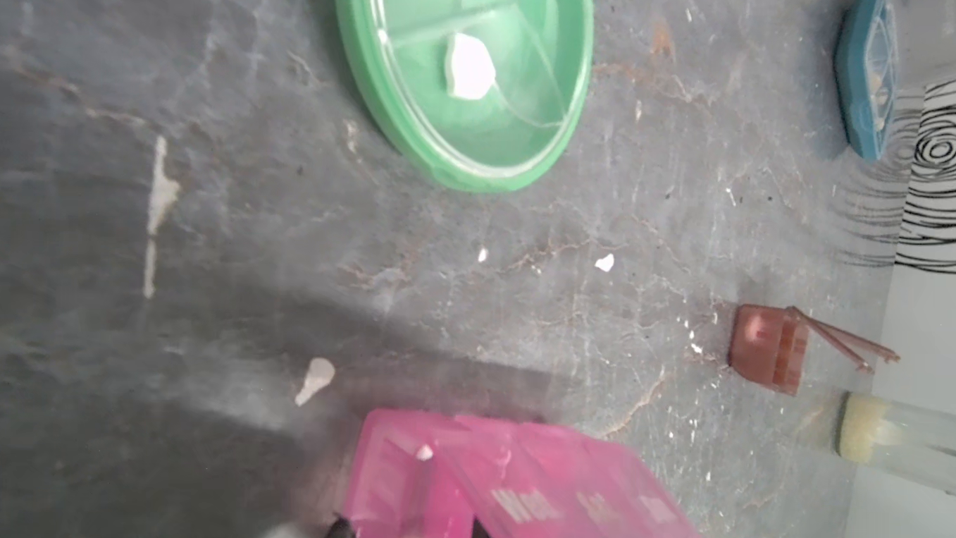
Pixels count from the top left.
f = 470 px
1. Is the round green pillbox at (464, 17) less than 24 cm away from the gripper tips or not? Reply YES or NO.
YES.
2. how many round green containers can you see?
there is one round green container.
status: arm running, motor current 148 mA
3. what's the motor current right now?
the motor current is 148 mA.
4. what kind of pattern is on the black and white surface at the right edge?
it has thin black curved lines forming rings and swirls on white.
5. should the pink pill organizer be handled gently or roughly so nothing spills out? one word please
gently
